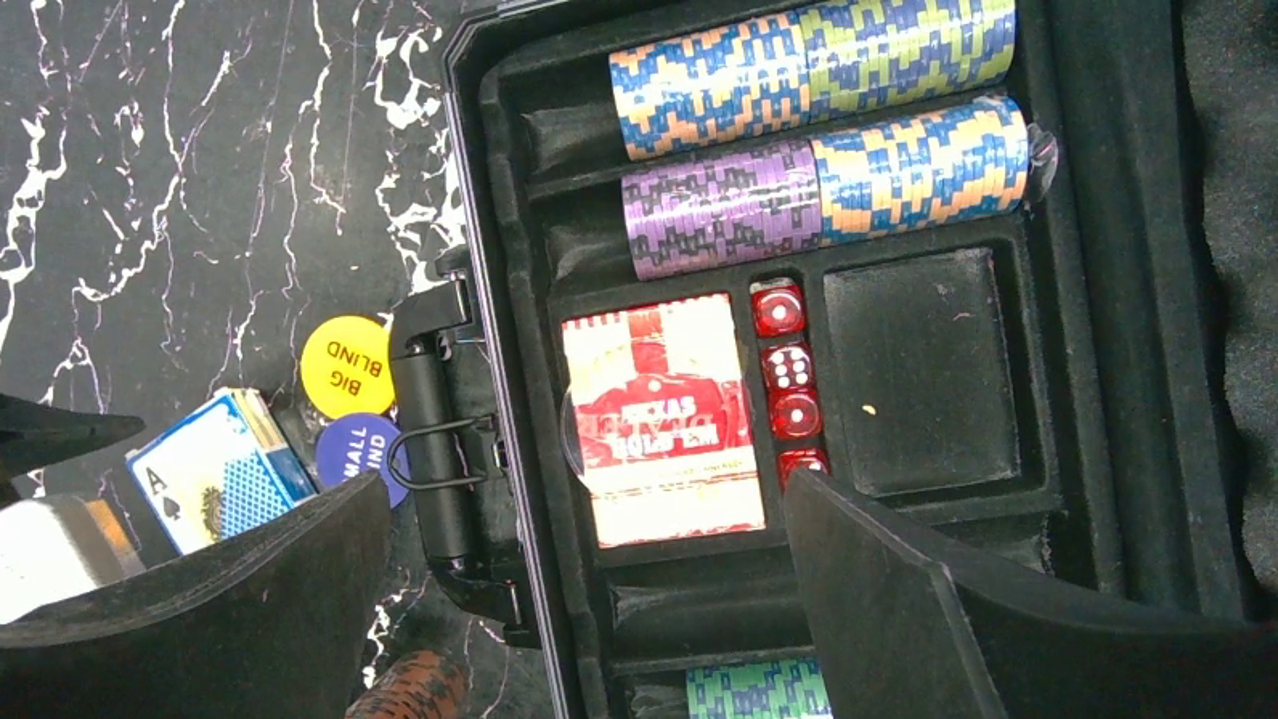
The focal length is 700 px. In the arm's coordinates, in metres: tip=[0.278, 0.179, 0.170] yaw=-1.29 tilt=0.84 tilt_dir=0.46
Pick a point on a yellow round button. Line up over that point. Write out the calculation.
Yellow round button: at (344, 361)
Going straight down, the gripper lands at: (631, 423)
Error right in the picture ≈ -0.136 m
Error up in the picture ≈ 0.024 m
Picture right, in the arm's axes = (cos(yaw), sin(yaw)) = (cos(-1.29), sin(-1.29)) = (0.277, -0.961)
Picture up, in the arm's axes = (-sin(yaw), cos(yaw)) = (0.961, 0.277)
Move = error right × picture right + error up × picture up = -0.136 × (0.277, -0.961) + 0.024 × (0.961, 0.277) = (-0.015, 0.137) m
Goal = tip + move = (0.278, 0.179) + (-0.015, 0.137) = (0.263, 0.316) m
Length of the move = √((-0.015)² + 0.137²) = 0.138 m
Already lined up (within 0.02 m)? 0.138 ≥ 0.02, so no
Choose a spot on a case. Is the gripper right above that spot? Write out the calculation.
Case: at (1010, 329)
Going straight down, the gripper lands at: (631, 423)
Error right in the picture ≈ 0.141 m
Error up in the picture ≈ 0.035 m
Picture right, in the arm's axes = (cos(yaw), sin(yaw)) = (cos(-1.29), sin(-1.29)) = (0.277, -0.961)
Picture up, in the arm's axes = (-sin(yaw), cos(yaw)) = (0.961, 0.277)
Move = error right × picture right + error up × picture up = 0.141 × (0.277, -0.961) + 0.035 × (0.961, 0.277) = (0.073, -0.126) m
Goal = tip + move = (0.278, 0.179) + (0.073, -0.126) = (0.351, 0.053) m
Length of the move = √(0.073² + (-0.126)²) = 0.146 m
Lined up (within 0.02 m)? 0.146 ≥ 0.02, so no
